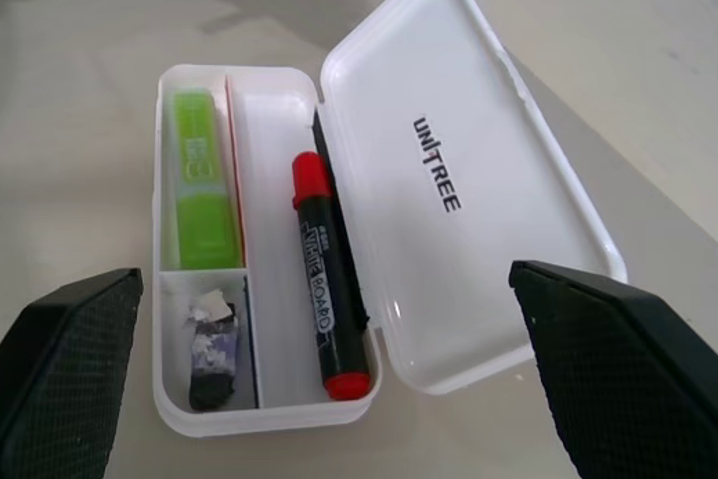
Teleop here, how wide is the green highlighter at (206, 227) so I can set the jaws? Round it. 2 cm wide.
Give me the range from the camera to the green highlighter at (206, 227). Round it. The camera is 24 cm from the green highlighter at (206, 227).
